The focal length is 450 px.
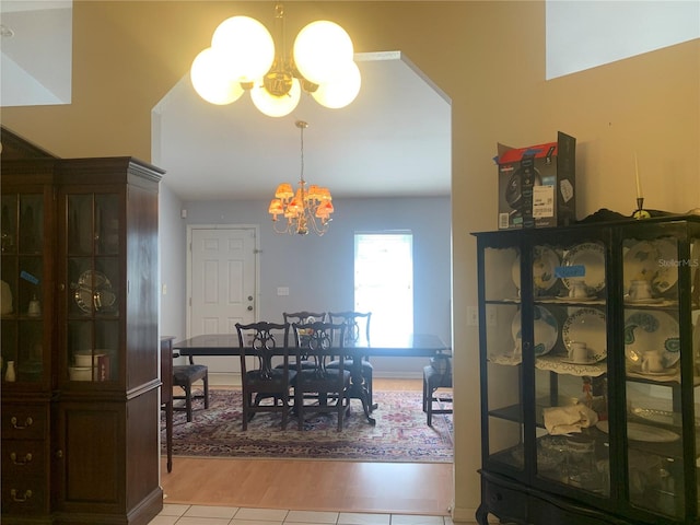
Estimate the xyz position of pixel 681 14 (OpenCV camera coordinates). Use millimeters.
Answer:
(1784, -1332, 2436)

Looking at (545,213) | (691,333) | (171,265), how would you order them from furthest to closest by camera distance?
(171,265)
(545,213)
(691,333)

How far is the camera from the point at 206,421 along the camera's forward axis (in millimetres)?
4254

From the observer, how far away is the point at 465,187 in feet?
8.47

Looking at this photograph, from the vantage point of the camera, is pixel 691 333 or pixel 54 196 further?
pixel 54 196

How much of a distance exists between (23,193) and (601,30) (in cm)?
342

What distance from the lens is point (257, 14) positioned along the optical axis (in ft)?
8.79

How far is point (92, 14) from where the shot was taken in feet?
8.96

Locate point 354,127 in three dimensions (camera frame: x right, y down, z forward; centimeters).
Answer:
(5, -131, 440)

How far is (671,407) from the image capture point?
1.90 m

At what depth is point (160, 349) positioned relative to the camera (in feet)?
9.23

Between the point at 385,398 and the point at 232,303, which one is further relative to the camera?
the point at 232,303

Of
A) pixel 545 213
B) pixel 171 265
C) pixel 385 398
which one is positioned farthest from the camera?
pixel 171 265

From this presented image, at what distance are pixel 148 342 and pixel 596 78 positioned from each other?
2.79m

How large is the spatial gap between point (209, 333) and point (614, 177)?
17.7 ft

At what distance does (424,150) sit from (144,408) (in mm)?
3612

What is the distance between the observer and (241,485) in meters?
2.96

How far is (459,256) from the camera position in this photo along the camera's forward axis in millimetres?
2588

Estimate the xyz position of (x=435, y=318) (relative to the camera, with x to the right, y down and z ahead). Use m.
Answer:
(1.13, 0.74, 5.96)

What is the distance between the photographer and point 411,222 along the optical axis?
600 cm

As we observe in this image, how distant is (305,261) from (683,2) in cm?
460

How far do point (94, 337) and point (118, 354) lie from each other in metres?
0.18

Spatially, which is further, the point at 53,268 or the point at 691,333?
the point at 53,268
